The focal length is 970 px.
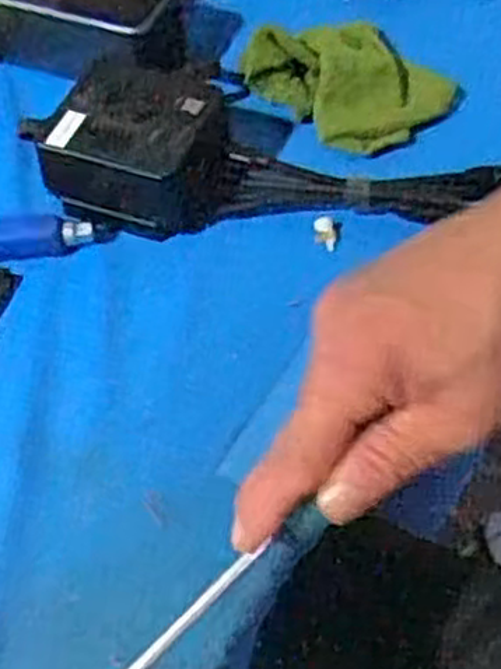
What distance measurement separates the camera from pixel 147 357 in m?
0.465

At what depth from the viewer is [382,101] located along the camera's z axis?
0.538 m

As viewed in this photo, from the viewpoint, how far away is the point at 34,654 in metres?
0.381

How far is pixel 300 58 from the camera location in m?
0.562

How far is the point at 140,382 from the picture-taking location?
0.456 metres

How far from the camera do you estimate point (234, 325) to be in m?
0.475

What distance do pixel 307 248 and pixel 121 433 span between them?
13.8 cm

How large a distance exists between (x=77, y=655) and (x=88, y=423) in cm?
10.9

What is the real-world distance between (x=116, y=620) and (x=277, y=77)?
1.042 ft

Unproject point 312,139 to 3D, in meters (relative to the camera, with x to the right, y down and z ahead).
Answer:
(0.036, -0.111, 0.558)

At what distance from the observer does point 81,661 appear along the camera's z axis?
378 mm

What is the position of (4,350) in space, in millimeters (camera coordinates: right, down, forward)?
(-120, 8, 471)

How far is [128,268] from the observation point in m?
0.493

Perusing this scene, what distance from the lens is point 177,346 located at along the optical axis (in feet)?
1.531

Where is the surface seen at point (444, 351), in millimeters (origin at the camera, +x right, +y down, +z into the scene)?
(60, 6, 300)
